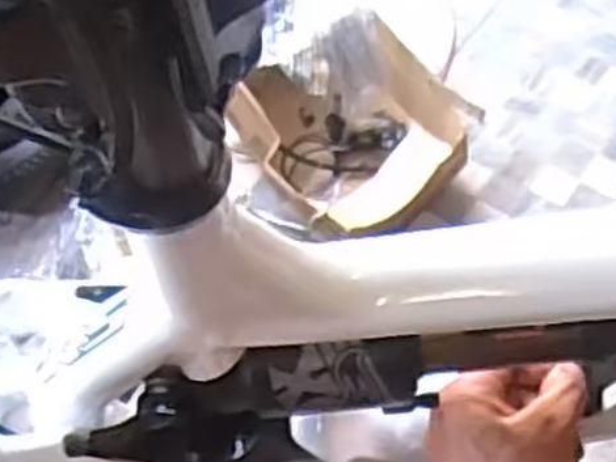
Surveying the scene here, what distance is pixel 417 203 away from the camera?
157.7 centimetres

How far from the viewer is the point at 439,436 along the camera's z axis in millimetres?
488

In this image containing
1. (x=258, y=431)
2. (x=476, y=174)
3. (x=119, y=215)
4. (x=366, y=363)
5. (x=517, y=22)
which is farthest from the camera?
(x=517, y=22)

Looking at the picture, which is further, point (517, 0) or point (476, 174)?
point (517, 0)

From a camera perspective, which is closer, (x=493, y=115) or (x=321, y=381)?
(x=321, y=381)

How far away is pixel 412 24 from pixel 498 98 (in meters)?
0.219

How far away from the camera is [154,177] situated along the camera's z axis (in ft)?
0.955

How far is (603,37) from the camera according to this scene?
181.7cm

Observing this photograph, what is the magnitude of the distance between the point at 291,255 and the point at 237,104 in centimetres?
131.7

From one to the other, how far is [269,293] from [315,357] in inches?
3.64

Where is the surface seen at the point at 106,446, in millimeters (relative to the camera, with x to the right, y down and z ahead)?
(-96, 104, 477)

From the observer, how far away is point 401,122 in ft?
5.498

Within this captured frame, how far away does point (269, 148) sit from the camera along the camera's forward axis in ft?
5.387

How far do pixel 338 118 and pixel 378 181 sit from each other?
16.5 cm

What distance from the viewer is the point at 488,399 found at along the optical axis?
0.493 m

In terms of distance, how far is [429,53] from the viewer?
1.809 metres

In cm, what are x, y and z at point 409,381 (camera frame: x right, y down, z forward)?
(4.9, 7.2, 46.5)

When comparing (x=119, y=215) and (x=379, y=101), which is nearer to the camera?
(x=119, y=215)

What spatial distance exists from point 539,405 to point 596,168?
124.8 cm

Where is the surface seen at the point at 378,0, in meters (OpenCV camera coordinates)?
(0.131, -0.429, 1.808)

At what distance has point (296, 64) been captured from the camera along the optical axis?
5.175 feet

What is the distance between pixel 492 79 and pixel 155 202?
61.52 inches

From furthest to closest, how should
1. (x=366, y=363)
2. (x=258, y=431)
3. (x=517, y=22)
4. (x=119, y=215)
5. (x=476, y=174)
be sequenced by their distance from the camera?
1. (x=517, y=22)
2. (x=476, y=174)
3. (x=258, y=431)
4. (x=366, y=363)
5. (x=119, y=215)
